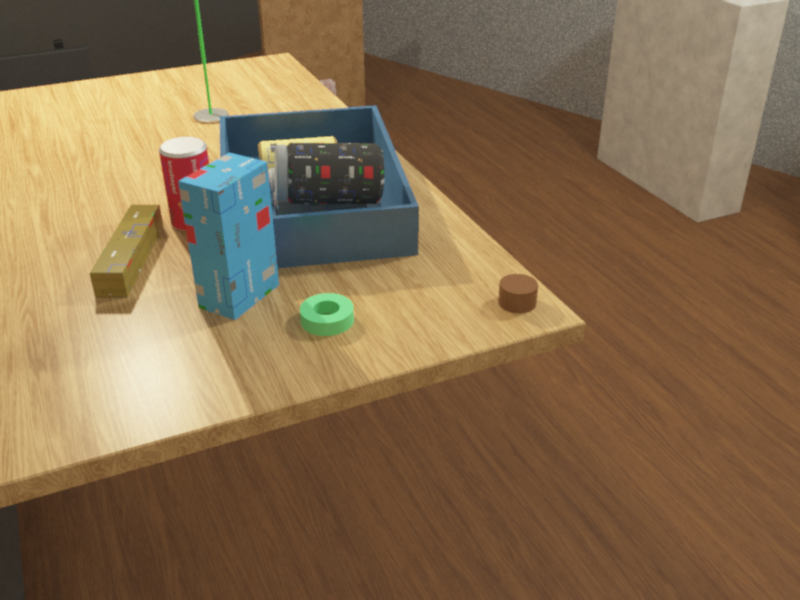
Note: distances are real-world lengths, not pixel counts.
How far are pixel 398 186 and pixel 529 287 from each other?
28.8cm

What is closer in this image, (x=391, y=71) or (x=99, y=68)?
(x=99, y=68)

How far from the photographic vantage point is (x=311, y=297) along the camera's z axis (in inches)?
41.91

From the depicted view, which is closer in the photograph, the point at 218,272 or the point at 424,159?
the point at 218,272

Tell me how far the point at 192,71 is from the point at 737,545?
59.63 inches

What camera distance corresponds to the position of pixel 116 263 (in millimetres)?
1101

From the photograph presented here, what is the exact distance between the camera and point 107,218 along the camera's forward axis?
1283 millimetres

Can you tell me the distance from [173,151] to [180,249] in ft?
0.441

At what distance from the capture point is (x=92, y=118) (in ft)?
5.319

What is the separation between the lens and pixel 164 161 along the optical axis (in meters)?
1.190

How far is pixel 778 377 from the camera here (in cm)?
225.5

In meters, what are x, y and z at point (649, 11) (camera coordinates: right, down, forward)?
(0.850, -0.983, 2.947)

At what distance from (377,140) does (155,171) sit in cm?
36.8

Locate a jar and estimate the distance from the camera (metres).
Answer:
(329, 173), 1.149 metres

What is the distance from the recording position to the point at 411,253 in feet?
3.883

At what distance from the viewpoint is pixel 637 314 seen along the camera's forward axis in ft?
8.215

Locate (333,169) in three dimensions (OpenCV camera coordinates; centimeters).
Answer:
(-8.8, -17.3, 114.9)

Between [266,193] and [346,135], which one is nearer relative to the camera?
[266,193]
